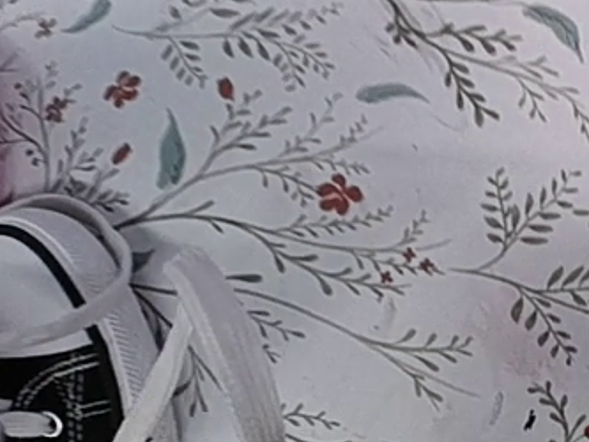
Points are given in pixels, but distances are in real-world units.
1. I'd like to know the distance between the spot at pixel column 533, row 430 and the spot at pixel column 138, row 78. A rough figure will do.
About 20 centimetres.
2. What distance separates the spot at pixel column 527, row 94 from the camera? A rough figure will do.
About 19 centimetres.
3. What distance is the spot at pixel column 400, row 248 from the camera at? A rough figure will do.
About 19 centimetres.
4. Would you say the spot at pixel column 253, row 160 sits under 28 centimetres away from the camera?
Yes.
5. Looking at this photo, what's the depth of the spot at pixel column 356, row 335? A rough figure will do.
About 19 centimetres.
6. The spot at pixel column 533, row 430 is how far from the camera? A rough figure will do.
About 16 centimetres.
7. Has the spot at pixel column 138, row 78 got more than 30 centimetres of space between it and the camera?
No.
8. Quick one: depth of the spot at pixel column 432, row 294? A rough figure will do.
About 18 centimetres.
